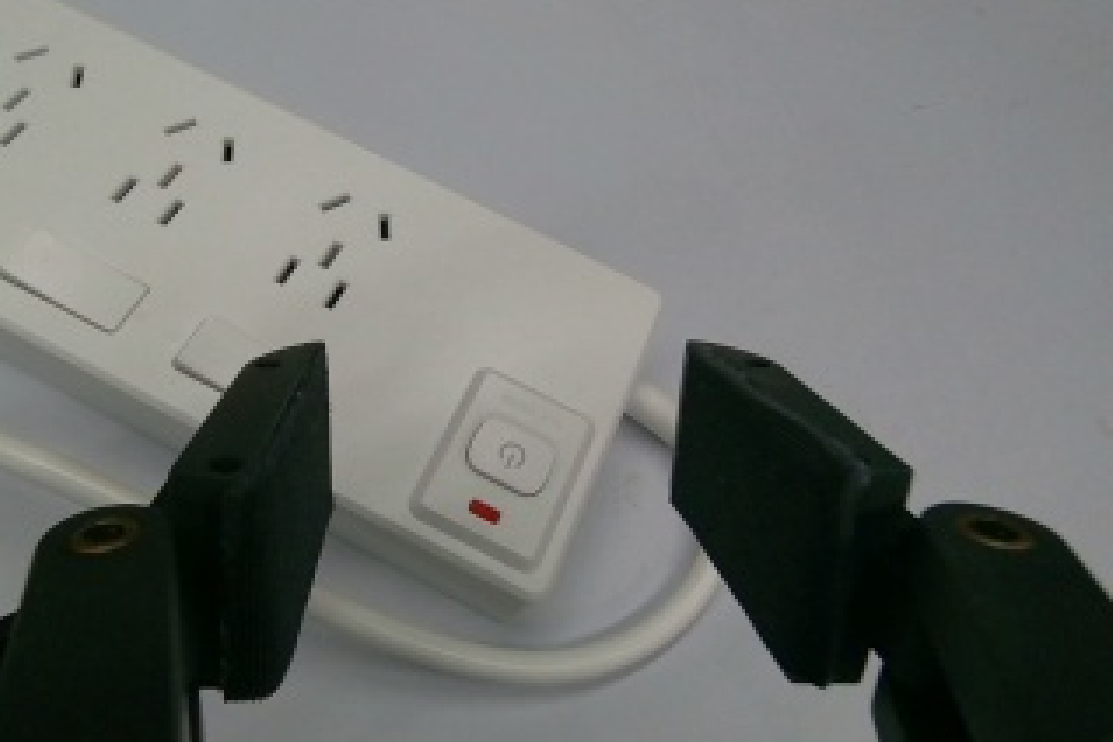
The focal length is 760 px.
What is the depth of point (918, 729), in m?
0.071
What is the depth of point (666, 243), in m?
0.225
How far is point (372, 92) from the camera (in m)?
0.234
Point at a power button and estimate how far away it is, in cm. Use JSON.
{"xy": [509, 453], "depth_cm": 16.1}
